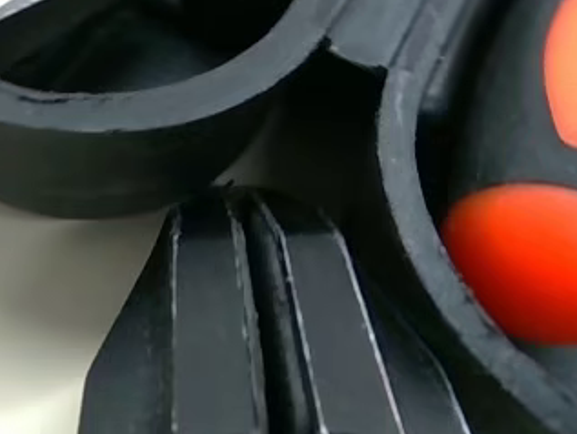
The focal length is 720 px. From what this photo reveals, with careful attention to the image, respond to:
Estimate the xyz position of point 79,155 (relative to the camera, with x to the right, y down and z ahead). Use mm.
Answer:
(-22, -7, 75)

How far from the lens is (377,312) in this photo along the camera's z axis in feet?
0.23

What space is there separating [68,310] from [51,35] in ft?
0.11

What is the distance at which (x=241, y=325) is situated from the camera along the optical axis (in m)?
0.07

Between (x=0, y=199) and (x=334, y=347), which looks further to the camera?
(x=0, y=199)

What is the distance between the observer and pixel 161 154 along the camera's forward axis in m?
0.08

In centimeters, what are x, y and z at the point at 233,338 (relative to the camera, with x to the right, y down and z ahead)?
(-0.5, 1.1, 6.3)

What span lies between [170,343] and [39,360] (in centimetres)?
3.1

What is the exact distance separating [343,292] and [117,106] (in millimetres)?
29

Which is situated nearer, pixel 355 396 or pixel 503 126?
pixel 355 396

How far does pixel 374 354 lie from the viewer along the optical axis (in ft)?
0.21

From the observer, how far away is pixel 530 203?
0.08 m

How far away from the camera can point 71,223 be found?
9.6 cm

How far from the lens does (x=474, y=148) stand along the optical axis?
8.6 centimetres

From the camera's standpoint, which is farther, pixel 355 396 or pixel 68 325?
pixel 68 325

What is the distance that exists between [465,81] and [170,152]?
0.04 metres

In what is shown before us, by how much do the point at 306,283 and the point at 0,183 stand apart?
4.2cm

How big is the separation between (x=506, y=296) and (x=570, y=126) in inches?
0.82

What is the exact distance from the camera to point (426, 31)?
86mm

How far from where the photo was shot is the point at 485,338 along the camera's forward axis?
0.226ft

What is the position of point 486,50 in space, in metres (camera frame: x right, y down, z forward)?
(0.025, -0.022, 0.095)
